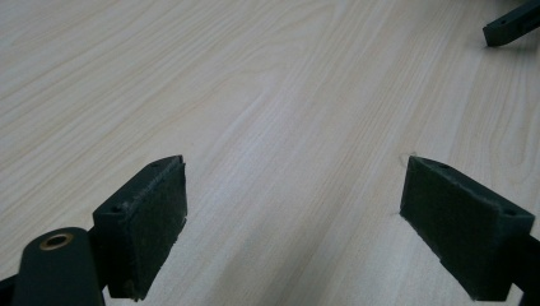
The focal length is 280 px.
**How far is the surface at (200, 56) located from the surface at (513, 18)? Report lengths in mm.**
230 mm

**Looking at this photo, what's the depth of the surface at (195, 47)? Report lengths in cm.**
21.8 cm

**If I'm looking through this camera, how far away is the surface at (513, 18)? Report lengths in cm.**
19.8 cm

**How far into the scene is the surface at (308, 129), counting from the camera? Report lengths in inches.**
6.9 in

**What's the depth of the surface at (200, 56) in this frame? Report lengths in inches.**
8.3 in

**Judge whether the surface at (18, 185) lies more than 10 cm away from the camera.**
yes

